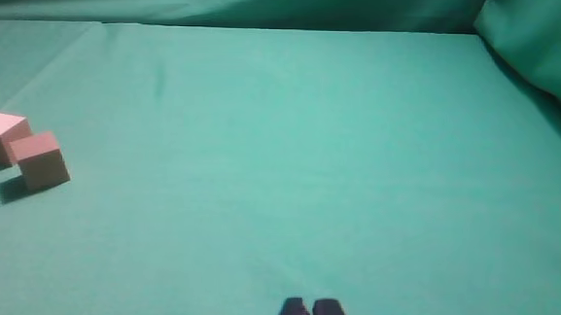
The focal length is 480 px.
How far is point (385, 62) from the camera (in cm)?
55.9
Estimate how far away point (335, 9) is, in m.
0.660
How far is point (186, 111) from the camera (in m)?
0.459
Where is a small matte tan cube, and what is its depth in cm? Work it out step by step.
Position in the image: (36, 153)
Opposite edges: (31, 136), (49, 186)
Span in the image = √((49 − 31)² + (186 − 136)²) = 53 px
Physical span ≈ 4.1 cm
Depth = focal length × physical span ÷ span in the image = 480 × 4.1 ÷ 53 = 37.1 cm
